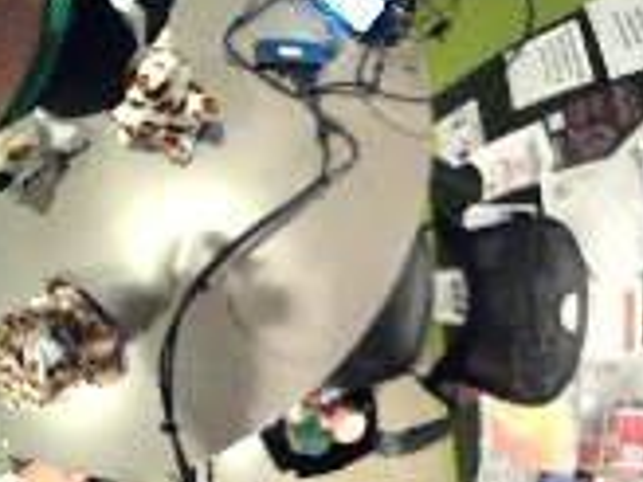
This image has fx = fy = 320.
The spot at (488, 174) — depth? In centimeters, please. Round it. Maybe 99 centimeters.
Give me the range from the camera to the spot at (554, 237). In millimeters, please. Estimated at 545 millimeters.
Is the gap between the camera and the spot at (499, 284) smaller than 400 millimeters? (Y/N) N.
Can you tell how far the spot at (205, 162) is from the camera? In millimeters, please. Approximately 341 millimeters.
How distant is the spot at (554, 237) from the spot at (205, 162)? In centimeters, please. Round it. Around 65 centimeters.
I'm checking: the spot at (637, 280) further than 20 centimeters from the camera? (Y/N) Y.
